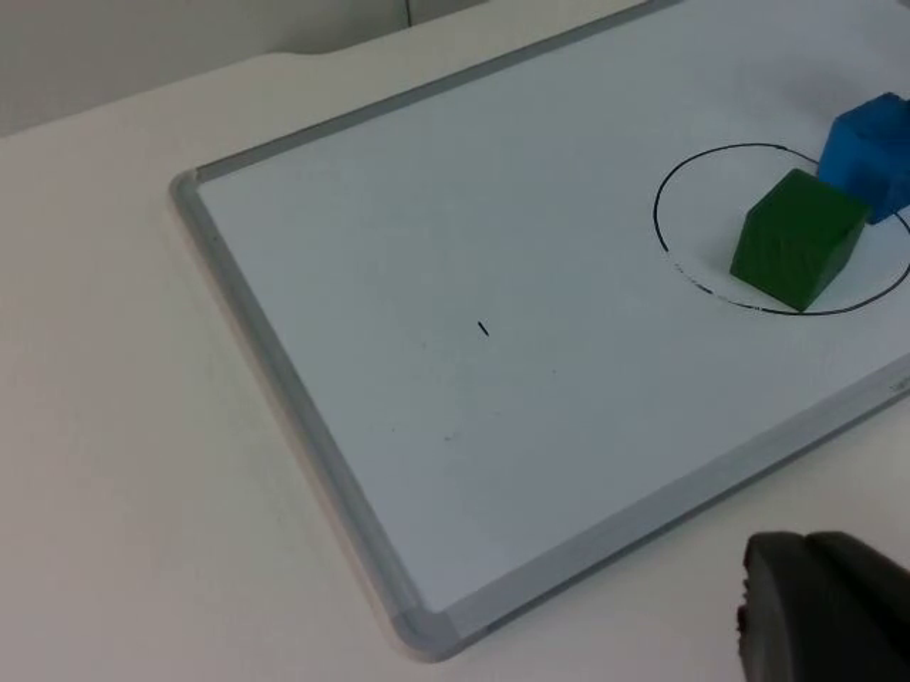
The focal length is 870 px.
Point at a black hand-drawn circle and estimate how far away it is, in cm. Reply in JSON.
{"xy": [744, 145], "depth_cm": 59.6}
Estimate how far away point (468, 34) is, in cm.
71.9
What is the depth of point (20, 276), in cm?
56.0
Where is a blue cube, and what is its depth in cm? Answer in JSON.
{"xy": [868, 149], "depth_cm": 50.2}
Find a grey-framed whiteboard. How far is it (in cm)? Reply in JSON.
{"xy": [514, 348], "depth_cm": 49.4}
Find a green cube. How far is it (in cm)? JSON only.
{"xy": [801, 233], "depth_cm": 47.0}
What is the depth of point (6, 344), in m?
0.523
